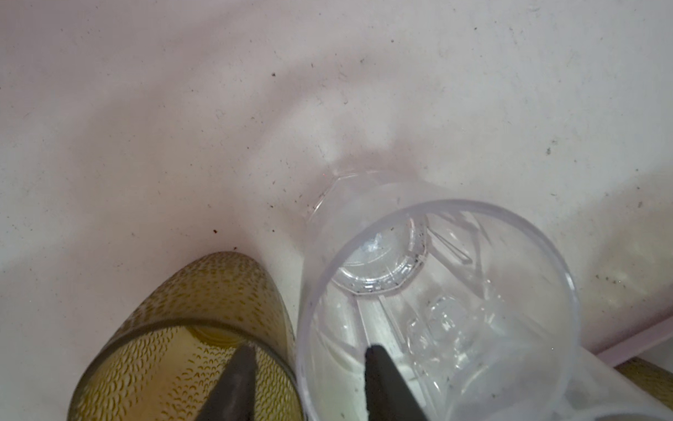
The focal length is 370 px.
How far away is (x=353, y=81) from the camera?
6.79 inches

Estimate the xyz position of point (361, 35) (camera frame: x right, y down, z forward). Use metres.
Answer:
(0.012, -0.077, 0.167)

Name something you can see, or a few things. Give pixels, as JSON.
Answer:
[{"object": "brown glass", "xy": [145, 384]}]

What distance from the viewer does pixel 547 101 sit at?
190 millimetres

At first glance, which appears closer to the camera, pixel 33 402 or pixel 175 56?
pixel 175 56

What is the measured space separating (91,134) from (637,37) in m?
0.269

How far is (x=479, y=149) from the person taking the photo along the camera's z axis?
0.192 metres

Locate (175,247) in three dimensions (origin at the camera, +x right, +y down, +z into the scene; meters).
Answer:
(-0.080, 0.016, 0.182)

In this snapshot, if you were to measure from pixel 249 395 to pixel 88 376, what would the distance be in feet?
0.187

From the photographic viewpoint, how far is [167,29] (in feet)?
0.503

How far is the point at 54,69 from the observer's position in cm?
15.1

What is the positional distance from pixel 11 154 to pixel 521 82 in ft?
0.803

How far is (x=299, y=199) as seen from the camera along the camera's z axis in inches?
7.28

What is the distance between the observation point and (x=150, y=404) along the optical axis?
15.5cm

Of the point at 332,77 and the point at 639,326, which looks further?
the point at 639,326

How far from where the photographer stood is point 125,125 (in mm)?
162

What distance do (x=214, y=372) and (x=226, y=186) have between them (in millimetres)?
84
